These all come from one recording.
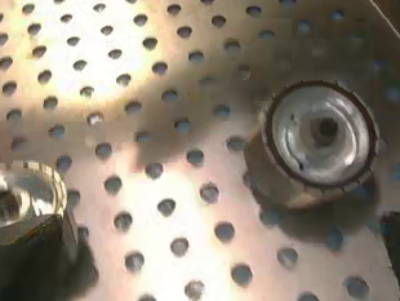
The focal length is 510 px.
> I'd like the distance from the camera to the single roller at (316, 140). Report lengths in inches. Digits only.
6.2
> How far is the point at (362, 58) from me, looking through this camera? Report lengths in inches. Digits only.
7.7
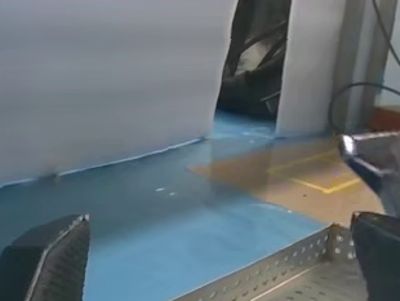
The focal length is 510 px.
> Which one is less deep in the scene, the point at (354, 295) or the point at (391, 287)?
point at (391, 287)
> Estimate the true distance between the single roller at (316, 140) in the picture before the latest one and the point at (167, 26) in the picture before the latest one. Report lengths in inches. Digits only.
3.5
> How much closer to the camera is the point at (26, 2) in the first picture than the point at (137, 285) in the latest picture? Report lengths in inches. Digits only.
9.1
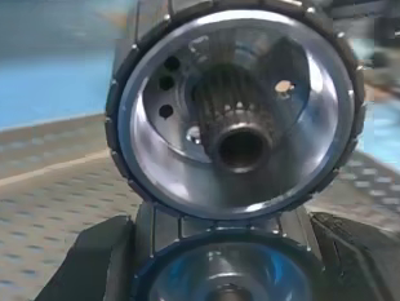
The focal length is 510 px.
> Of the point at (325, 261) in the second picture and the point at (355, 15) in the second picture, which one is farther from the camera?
point at (355, 15) in the second picture
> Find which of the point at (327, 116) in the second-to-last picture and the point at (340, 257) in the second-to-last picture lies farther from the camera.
point at (327, 116) in the second-to-last picture
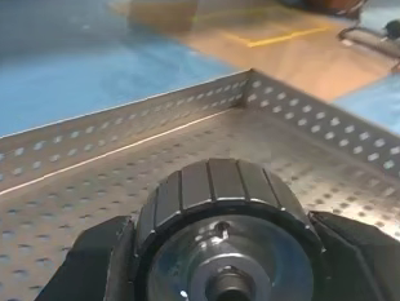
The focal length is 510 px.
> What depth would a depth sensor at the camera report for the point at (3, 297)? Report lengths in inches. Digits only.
9.6
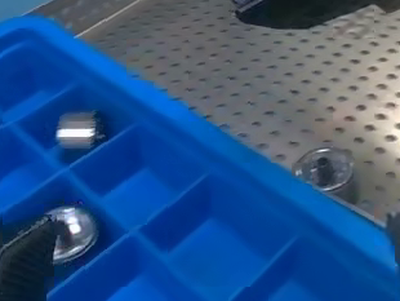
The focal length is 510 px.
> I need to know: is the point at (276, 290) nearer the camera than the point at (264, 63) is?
yes
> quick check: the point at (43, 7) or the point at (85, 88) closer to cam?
point at (85, 88)
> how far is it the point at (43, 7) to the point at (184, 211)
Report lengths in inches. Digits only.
9.7
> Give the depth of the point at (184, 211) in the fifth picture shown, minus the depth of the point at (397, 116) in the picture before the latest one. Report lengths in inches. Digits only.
-14.4
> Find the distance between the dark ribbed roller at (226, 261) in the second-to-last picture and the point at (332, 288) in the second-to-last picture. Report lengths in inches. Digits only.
0.8
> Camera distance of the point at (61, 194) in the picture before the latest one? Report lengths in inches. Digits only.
13.1
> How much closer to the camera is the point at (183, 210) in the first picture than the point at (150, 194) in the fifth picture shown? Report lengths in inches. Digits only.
5.0
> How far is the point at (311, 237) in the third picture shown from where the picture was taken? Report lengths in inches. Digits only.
3.7
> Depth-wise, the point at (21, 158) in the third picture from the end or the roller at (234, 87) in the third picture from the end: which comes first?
roller at (234, 87) in the third picture from the end
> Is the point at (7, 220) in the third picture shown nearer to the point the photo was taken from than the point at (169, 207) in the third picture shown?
no
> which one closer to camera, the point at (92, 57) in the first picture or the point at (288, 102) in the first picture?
point at (288, 102) in the first picture
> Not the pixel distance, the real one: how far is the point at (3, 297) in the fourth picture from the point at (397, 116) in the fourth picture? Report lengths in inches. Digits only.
20.7
